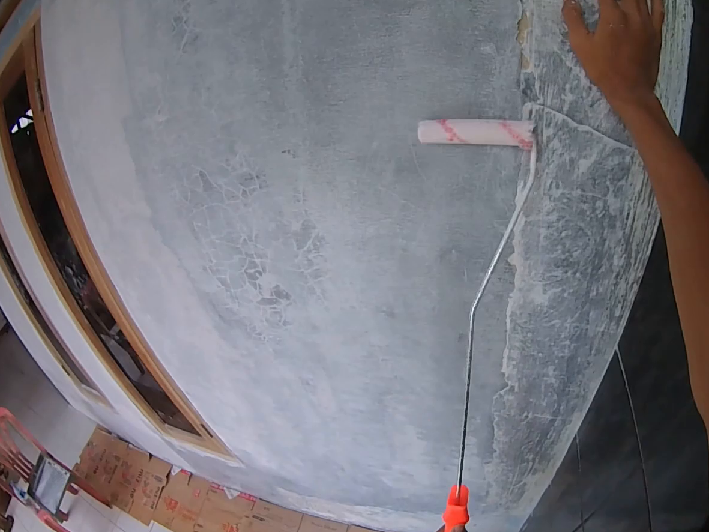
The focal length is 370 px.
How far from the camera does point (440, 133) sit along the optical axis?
0.345 meters

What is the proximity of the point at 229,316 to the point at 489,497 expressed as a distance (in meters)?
0.834

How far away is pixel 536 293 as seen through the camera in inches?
17.41

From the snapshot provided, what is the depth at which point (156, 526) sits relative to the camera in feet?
4.732

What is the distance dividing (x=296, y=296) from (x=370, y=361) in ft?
0.558

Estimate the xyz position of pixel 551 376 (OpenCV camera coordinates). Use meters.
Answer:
(0.315, 0.177, 0.516)

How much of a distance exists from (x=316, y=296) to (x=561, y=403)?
46.3 centimetres

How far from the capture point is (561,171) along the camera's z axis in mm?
346

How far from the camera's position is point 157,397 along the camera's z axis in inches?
103.01

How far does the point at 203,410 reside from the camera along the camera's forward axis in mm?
1018

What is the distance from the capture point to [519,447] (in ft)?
2.158

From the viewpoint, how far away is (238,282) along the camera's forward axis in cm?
60.5

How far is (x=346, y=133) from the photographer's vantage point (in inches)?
15.99

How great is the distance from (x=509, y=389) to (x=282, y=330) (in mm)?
410

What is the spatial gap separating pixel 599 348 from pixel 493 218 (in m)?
0.275

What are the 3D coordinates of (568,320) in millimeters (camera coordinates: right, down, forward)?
(296, 72, 448)

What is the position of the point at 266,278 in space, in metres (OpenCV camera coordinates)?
(-0.141, 0.017, 0.579)
